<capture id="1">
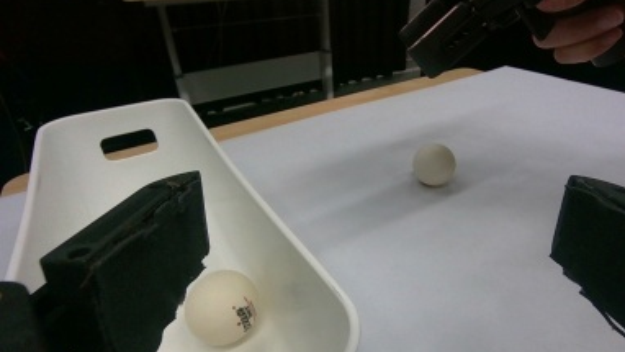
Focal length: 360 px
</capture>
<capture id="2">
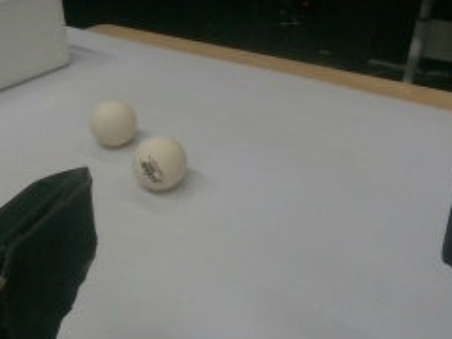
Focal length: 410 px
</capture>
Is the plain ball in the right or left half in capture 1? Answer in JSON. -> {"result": "right"}
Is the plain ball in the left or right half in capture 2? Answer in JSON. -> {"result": "left"}
